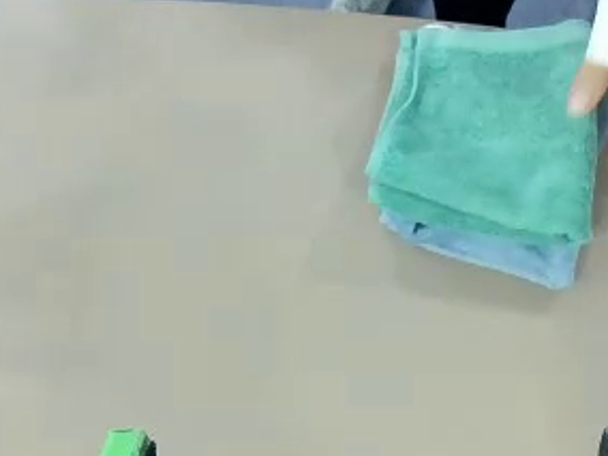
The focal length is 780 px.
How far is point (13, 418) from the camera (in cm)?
65.2
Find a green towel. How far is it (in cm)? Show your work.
Pixel: (480, 150)
Endpoints: (380, 132), (596, 132)
Size in the image = 596 - 380 = 216 px
Physical size ≈ 15.9 cm
Depth = focal length · physical size / size in the image = 780 · 15.9 / 216 = 57.4 cm
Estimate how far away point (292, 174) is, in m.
0.649
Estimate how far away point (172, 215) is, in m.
0.663
